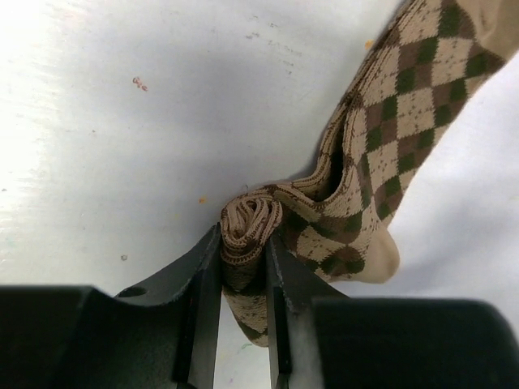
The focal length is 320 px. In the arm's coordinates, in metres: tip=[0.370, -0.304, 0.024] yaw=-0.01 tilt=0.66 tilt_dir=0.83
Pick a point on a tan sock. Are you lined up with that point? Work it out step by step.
Tan sock: at (440, 48)
Spot straight below the gripper: (245, 234)
Error right in the picture ≈ 0.107 m
Error up in the picture ≈ 0.083 m
Picture right, in the arm's axes = (cos(yaw), sin(yaw)) = (cos(-0.01), sin(-0.01)) = (1.000, -0.010)
Picture up, in the arm's axes = (-sin(yaw), cos(yaw)) = (0.010, 1.000)
Move = error right × picture right + error up × picture up = 0.107 × (1.000, -0.010) + 0.083 × (0.010, 1.000) = (0.108, 0.082) m
New position = tip + move = (0.370, -0.304) + (0.108, 0.082) = (0.478, -0.222) m
Distance to move = √(0.108² + 0.082²) = 0.136 m
Lined up (within 0.02 m)? 0.136 ≥ 0.02, so no
